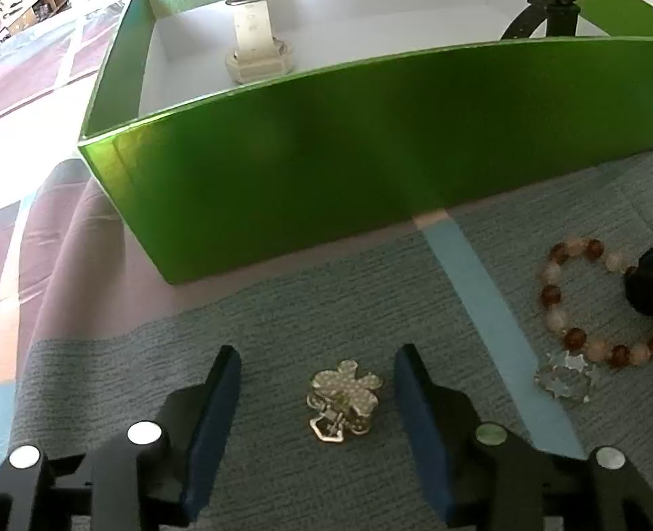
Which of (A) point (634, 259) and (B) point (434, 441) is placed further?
(A) point (634, 259)

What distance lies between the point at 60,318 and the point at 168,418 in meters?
0.09

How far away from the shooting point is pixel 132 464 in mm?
65

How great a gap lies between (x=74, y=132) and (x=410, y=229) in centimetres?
22.5

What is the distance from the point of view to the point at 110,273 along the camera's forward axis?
0.16 meters

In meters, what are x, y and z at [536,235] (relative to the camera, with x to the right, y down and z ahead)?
(0.086, -0.012, 0.156)

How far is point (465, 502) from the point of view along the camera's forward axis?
0.06m

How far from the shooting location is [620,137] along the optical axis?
0.16m

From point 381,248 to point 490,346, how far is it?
5.5cm

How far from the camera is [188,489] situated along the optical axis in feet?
0.21

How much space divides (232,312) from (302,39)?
0.683 ft

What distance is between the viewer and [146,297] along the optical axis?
153 mm

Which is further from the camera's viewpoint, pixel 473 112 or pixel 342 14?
pixel 342 14

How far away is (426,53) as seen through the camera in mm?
104

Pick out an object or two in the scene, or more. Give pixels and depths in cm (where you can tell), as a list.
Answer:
- bracelet (553,297)
- black watch (552,12): 13.6 cm
- box (383,144): 12.8 cm
- white watch (254,36): 19.3 cm
- silver flower brooch (345,406): 11.8 cm

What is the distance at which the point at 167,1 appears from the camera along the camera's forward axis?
0.23m

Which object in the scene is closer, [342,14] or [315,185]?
[315,185]

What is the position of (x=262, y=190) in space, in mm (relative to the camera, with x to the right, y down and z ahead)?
(-20, -23, 129)
